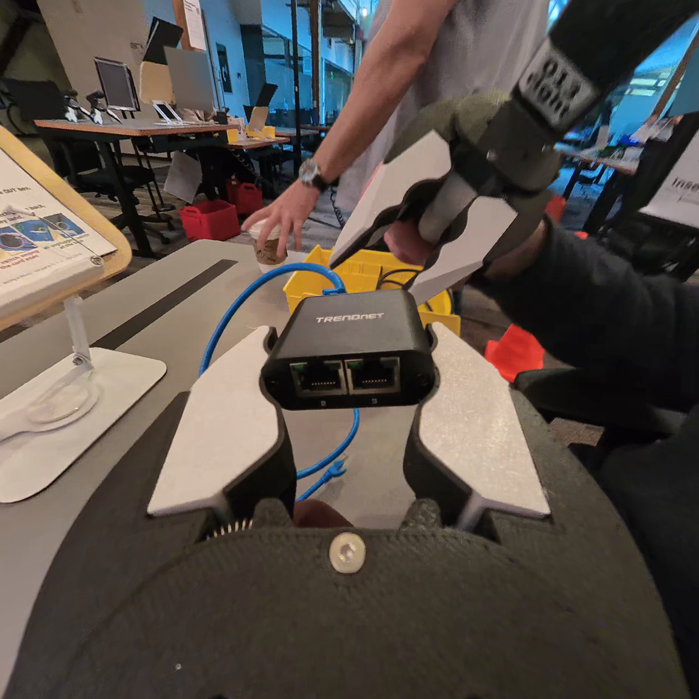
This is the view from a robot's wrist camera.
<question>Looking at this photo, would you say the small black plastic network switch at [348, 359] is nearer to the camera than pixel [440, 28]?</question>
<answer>Yep</answer>
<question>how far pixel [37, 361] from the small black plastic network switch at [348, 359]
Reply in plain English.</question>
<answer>Measured in 3D, the distance from pixel [37, 361] to the small black plastic network switch at [348, 359] is 616mm.</answer>
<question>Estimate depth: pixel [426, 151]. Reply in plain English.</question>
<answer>The range from the camera to pixel [426, 151] is 168mm.</answer>
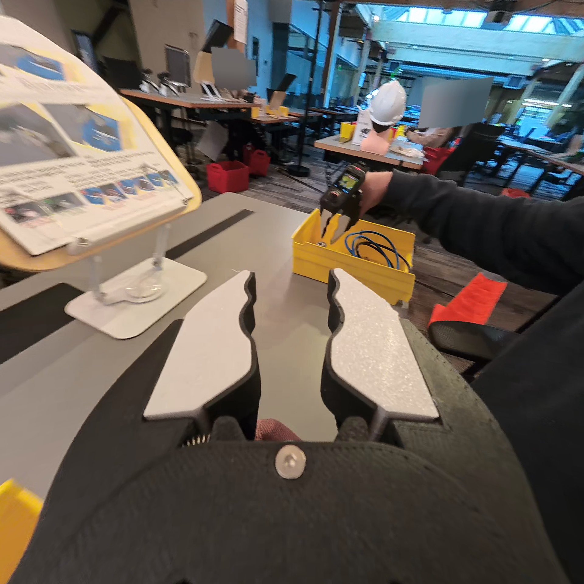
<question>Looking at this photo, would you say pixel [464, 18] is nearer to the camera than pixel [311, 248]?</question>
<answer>Nope</answer>
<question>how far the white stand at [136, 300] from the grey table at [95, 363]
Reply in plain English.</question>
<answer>Measured in 3D, the distance from the white stand at [136, 300] to the grey table at [95, 363] is 138mm.</answer>
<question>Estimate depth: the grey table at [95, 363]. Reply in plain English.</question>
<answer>The range from the camera to the grey table at [95, 363] is 386mm.</answer>
